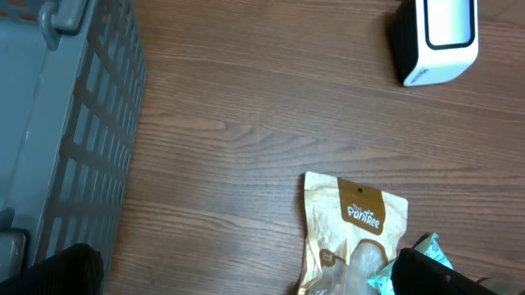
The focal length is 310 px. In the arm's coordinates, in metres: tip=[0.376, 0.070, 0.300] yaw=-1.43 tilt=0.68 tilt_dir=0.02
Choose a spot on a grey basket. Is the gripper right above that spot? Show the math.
Grey basket: at (19, 106)
Going straight down, the gripper lands at: (219, 232)
Error right in the image ≈ -0.265 m
Error up in the image ≈ 0.155 m
Image right, in the arm's axes = (cos(yaw), sin(yaw)) = (cos(-1.43), sin(-1.43)) = (0.140, -0.990)
Image up, in the arm's axes = (-sin(yaw), cos(yaw)) = (0.990, 0.140)
Move = error right × image right + error up × image up = -0.265 × (0.140, -0.990) + 0.155 × (0.990, 0.140) = (0.116, 0.284) m
New position = tip + move = (0.376, 0.070) + (0.116, 0.284) = (0.492, 0.354) m
Length of the move = √(0.116² + 0.284²) = 0.307 m
Lined up (within 0.02 m)? 0.307 ≥ 0.02, so no
